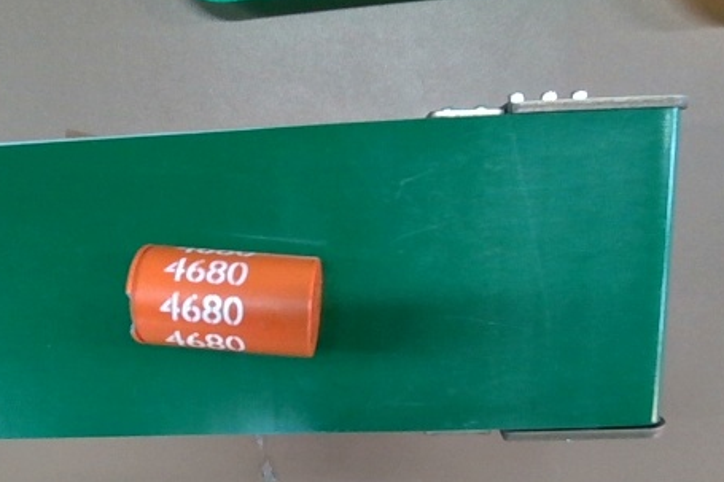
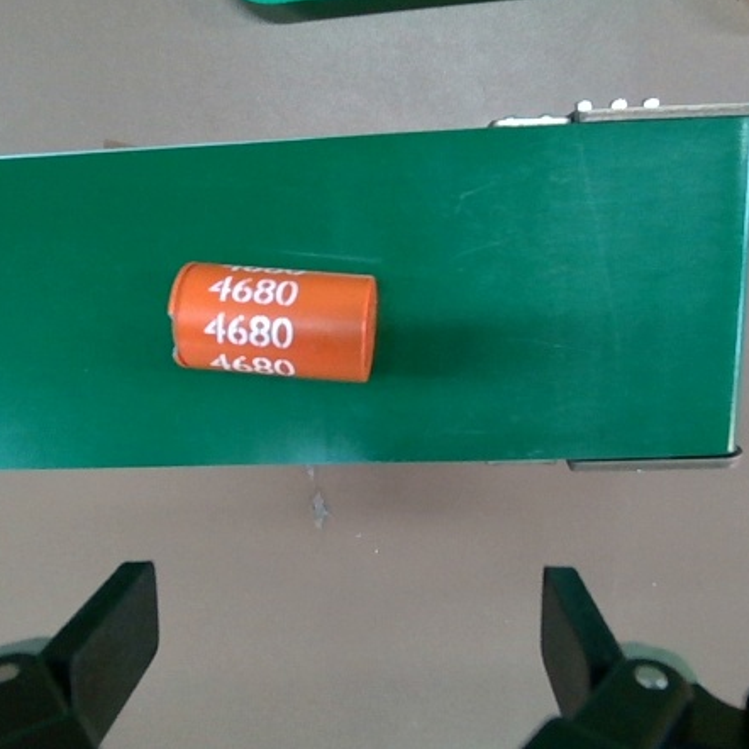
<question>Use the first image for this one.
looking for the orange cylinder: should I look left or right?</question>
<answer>left</answer>
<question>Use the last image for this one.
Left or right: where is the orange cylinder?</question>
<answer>left</answer>
